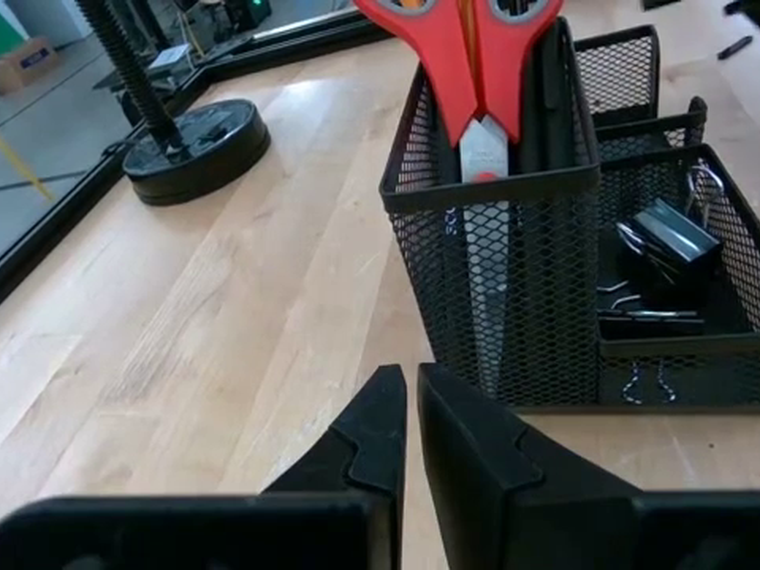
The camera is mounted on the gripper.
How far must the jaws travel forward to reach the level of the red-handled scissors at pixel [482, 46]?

8.9 cm.

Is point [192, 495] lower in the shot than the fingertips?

Yes.

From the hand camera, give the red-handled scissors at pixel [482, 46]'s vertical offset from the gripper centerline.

About 7.3 cm up.

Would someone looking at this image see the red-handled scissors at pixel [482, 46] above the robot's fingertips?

Yes.

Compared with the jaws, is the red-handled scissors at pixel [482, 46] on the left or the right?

Right for the red-handled scissors at pixel [482, 46].

